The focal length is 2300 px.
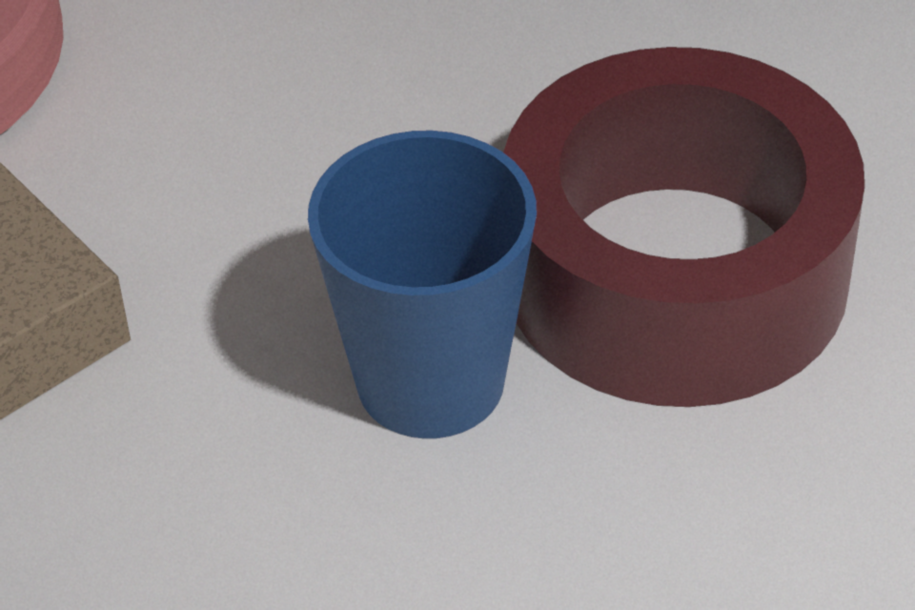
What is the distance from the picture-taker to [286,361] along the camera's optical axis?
724mm

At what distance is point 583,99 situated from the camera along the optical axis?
2.397 ft

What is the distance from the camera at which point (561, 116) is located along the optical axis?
0.726 metres

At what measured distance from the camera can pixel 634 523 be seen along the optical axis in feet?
2.229

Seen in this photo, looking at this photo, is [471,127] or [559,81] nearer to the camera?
[559,81]

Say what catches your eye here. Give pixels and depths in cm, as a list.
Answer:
- cup [425, 239]: 70.5 cm

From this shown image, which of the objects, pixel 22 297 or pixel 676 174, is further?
pixel 676 174

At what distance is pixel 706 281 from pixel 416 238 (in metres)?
0.091

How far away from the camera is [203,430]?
70.7 cm

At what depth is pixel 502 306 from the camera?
0.661 meters

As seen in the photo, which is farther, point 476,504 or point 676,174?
point 676,174

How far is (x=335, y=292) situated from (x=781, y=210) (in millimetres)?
166

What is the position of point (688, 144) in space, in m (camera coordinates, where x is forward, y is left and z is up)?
(0.754, -0.076, 0.053)

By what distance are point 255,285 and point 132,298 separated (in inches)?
1.57

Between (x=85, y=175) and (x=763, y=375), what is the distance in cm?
24.2

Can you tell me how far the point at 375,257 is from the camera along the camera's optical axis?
0.702 m

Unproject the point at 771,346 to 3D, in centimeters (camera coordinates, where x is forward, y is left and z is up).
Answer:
(69.6, -9.5, -1.3)

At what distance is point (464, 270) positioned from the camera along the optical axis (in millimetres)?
710
